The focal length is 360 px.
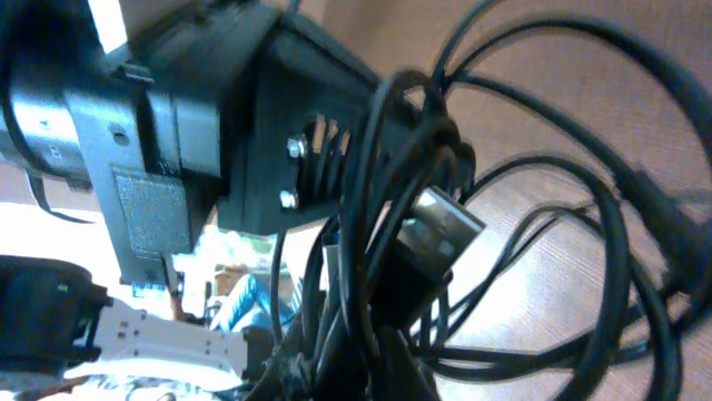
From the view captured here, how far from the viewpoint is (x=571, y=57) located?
0.260 m

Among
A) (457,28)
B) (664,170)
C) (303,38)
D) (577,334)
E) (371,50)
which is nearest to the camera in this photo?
(303,38)

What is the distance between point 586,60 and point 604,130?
55mm

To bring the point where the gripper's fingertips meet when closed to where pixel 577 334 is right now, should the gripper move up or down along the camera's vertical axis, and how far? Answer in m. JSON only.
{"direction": "down", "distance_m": 0.052}

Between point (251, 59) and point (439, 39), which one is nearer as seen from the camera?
point (251, 59)

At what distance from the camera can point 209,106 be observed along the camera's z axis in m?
0.071

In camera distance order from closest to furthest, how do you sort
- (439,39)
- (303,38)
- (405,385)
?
(405,385) < (303,38) < (439,39)

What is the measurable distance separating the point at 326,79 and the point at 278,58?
0.014 metres

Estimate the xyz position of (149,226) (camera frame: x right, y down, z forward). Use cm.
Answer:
(-4.9, 0.6, 8.6)

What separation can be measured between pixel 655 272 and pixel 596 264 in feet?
0.103

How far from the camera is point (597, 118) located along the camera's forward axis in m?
0.236

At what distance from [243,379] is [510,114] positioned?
41.9 cm

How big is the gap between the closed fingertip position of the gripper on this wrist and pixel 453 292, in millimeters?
268

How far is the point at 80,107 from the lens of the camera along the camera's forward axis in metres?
0.067

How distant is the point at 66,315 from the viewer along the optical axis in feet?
0.973

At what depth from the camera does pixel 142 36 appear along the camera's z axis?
87mm

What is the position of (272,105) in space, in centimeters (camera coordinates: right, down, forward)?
(-2.1, -2.5, 9.4)

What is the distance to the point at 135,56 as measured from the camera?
0.260 ft

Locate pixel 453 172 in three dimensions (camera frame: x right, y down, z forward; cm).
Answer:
(3.4, -0.9, 12.0)

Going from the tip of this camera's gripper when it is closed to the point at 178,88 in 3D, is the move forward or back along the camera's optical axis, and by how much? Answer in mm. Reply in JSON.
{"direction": "back", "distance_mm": 23}

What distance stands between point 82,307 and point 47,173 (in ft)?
0.910

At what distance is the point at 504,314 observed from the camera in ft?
0.930

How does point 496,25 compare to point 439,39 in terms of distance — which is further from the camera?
point 439,39

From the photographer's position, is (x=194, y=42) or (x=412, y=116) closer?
(x=194, y=42)

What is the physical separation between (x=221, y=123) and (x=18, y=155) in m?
0.065

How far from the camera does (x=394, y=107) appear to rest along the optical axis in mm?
113

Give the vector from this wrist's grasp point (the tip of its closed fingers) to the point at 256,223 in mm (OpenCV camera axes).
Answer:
(-31, -27, 24)
